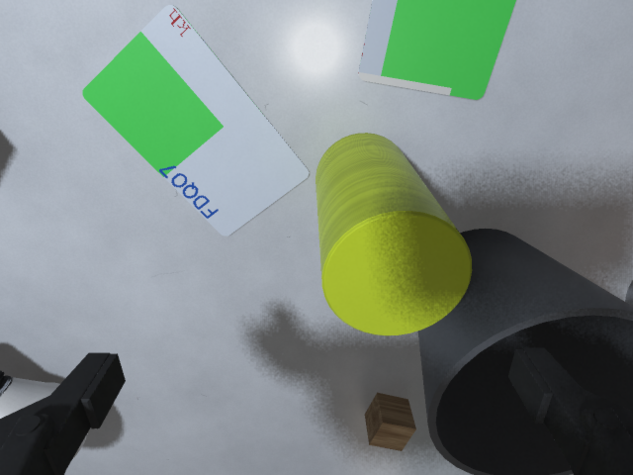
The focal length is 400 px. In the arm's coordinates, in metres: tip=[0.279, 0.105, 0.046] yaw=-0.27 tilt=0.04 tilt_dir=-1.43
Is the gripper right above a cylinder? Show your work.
Cylinder: at (385, 240)
Going straight down, the gripper lands at: (311, 212)
Offset right in the image ≈ 0.019 m
Offset up in the image ≈ 0.030 m, after correcting for the viewing angle (in raw pixels, the point is below the landing spot)
Image right, in the arm's axes = (cos(yaw), sin(yaw)) = (cos(-0.27), sin(-0.27)) = (0.964, -0.267)
Image up, in the arm's axes = (-sin(yaw), cos(yaw)) = (0.267, 0.964)
Move = offset right × image right + offset up × image up = 0.019 × (0.964, -0.267) + 0.030 × (0.267, 0.964) = (0.026, 0.024) m
New position = tip + move = (0.279, 0.105) + (0.026, 0.024) = (0.305, 0.129) m
Length of the move = √(0.026² + 0.024²) = 0.035 m
Lined up (within 0.02 m)? 0.035 ≥ 0.02, so no
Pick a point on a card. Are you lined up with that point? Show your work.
Card: at (195, 123)
Going straight down, the gripper lands at: (311, 212)
Offset right in the image ≈ -0.049 m
Offset up in the image ≈ 0.043 m
Image right, in the arm's axes = (cos(yaw), sin(yaw)) = (cos(-0.27), sin(-0.27)) = (0.964, -0.267)
Image up, in the arm's axes = (-sin(yaw), cos(yaw)) = (0.267, 0.964)
Move = offset right × image right + offset up × image up = -0.049 × (0.964, -0.267) + 0.043 × (0.267, 0.964) = (-0.036, 0.055) m
New position = tip + move = (0.279, 0.105) + (-0.036, 0.055) = (0.243, 0.160) m
Length of the move = √((-0.036)² + 0.055²) = 0.066 m
Lined up (within 0.02 m)? 0.066 ≥ 0.02, so no
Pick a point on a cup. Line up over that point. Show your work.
Cup: at (483, 387)
Going straight down, the gripper lands at: (311, 212)
Offset right in the image ≈ 0.082 m
Offset up in the image ≈ -0.077 m
Image right, in the arm's axes = (cos(yaw), sin(yaw)) = (cos(-0.27), sin(-0.27)) = (0.964, -0.267)
Image up, in the arm's axes = (-sin(yaw), cos(yaw)) = (0.267, 0.964)
Move = offset right × image right + offset up × image up = 0.082 × (0.964, -0.267) + (-0.077) × (0.267, 0.964) = (0.058, -0.096) m
New position = tip + move = (0.279, 0.105) + (0.058, -0.096) = (0.337, 0.009) m
Length of the move = √(0.058² + (-0.096)²) = 0.112 m
Lined up before the move (within 0.02 m)? 0.112 ≥ 0.02, so no
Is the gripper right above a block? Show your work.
Block: at (390, 422)
Going straight down, the gripper lands at: (311, 212)
Offset right in the image ≈ 0.044 m
Offset up in the image ≈ -0.127 m
Image right, in the arm's axes = (cos(yaw), sin(yaw)) = (cos(-0.27), sin(-0.27)) = (0.964, -0.267)
Image up, in the arm's axes = (-sin(yaw), cos(yaw)) = (0.267, 0.964)
Move = offset right × image right + offset up × image up = 0.044 × (0.964, -0.267) + (-0.127) × (0.267, 0.964) = (0.009, -0.134) m
New position = tip + move = (0.279, 0.105) + (0.009, -0.134) = (0.288, -0.029) m
Length of the move = √(0.009² + (-0.134)²) = 0.134 m
Lined up (within 0.02 m)? 0.134 ≥ 0.02, so no
